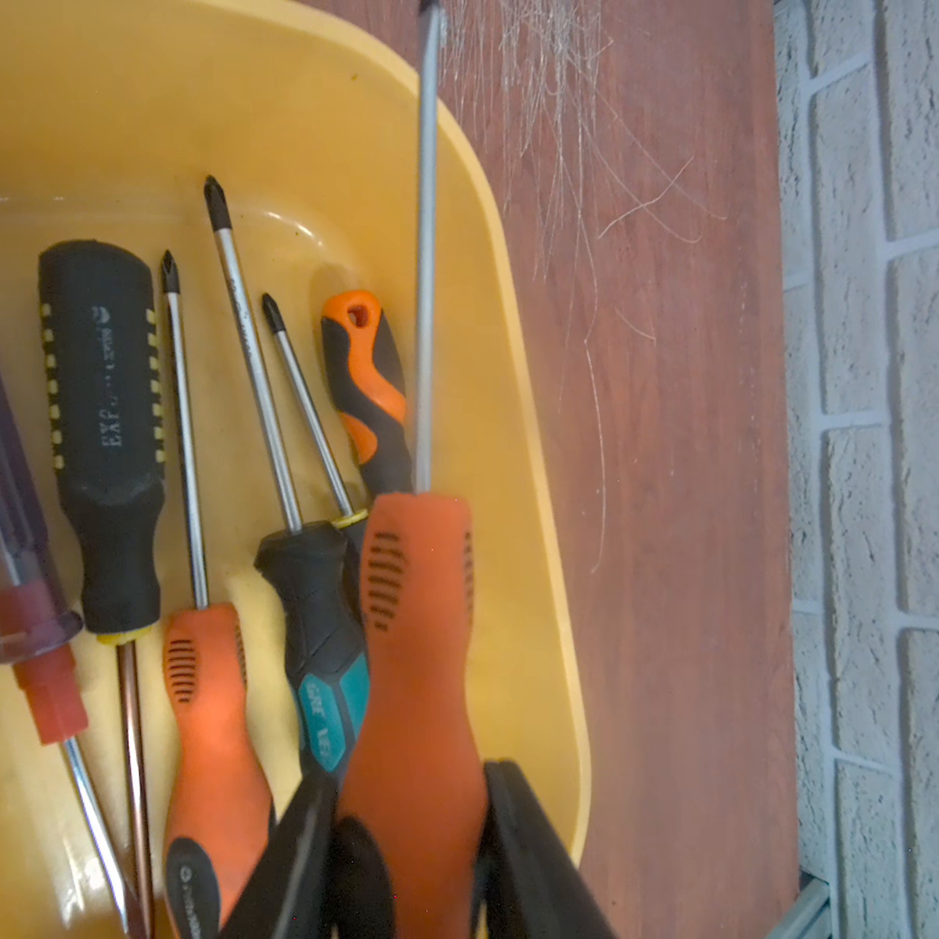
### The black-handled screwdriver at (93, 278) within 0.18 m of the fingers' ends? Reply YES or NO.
YES

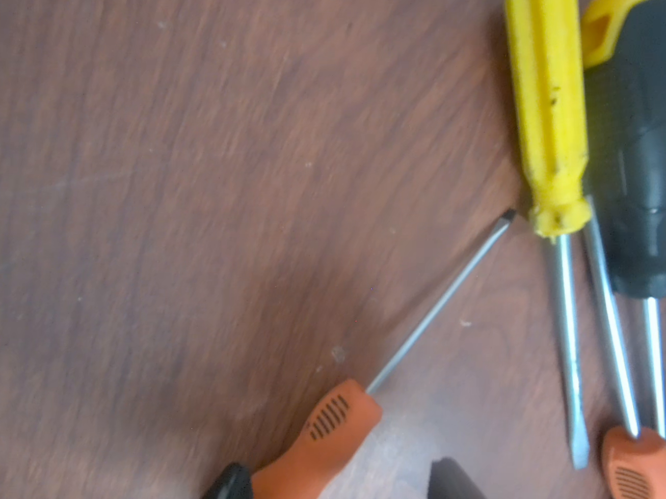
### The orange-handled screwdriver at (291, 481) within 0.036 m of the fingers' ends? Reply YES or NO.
YES

